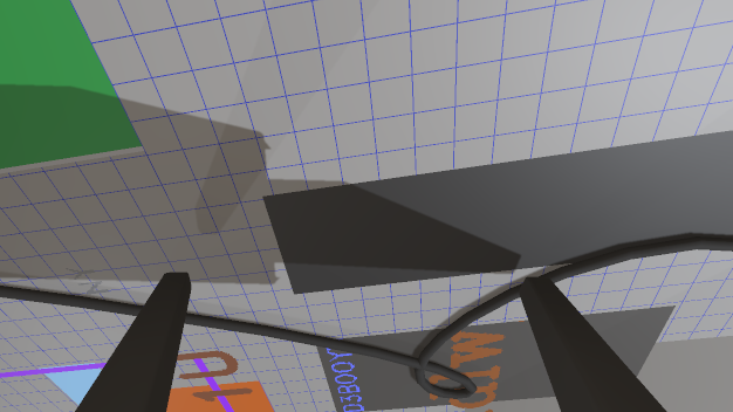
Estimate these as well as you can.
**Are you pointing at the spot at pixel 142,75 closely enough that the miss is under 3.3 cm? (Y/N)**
N

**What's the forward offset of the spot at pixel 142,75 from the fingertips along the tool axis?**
1.0 cm

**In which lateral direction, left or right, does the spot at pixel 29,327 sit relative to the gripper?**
left

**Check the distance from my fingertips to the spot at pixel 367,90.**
5.8 cm

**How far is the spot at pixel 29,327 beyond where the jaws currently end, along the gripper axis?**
0.8 cm

